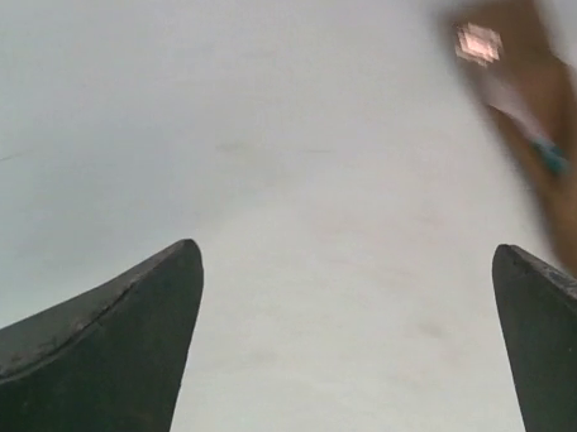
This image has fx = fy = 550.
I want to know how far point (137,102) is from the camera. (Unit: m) about 0.331 m
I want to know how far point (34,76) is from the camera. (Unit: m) about 0.320 m
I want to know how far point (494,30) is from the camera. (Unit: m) about 0.404 m
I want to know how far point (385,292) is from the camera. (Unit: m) about 0.345 m
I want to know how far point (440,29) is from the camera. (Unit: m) about 0.407 m
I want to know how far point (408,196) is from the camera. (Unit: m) about 0.365 m
